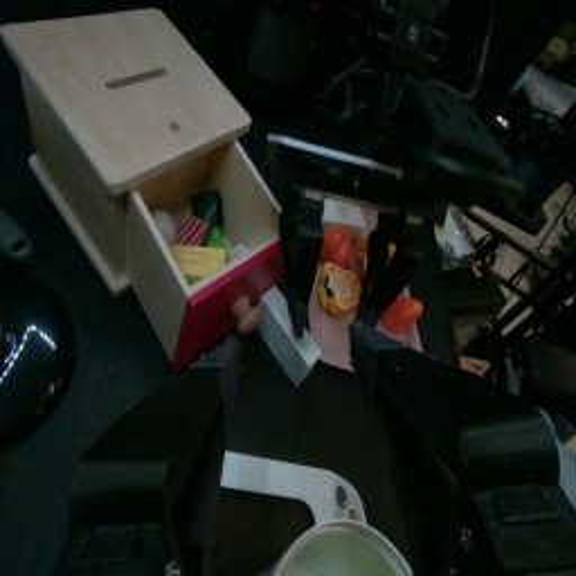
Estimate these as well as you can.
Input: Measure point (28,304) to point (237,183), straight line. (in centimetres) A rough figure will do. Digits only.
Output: 19
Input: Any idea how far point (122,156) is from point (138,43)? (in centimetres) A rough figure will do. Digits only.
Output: 11
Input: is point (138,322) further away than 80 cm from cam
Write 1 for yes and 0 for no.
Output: 0
